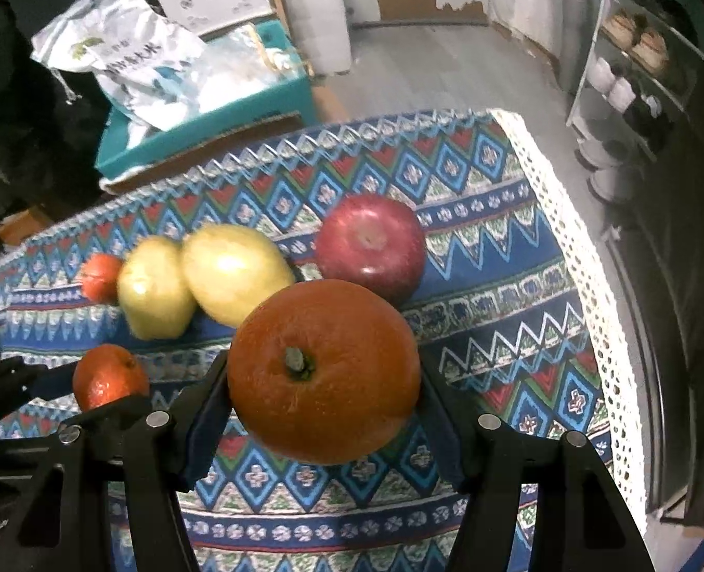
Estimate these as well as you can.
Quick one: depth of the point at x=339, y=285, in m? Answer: 0.101 m
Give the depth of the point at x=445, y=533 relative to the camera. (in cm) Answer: 14.7 cm
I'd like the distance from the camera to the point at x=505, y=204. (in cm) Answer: 22.4 cm
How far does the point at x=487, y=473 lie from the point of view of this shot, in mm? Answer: 58 mm
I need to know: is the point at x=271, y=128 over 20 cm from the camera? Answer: yes
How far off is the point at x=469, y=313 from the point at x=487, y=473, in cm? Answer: 15.5 cm
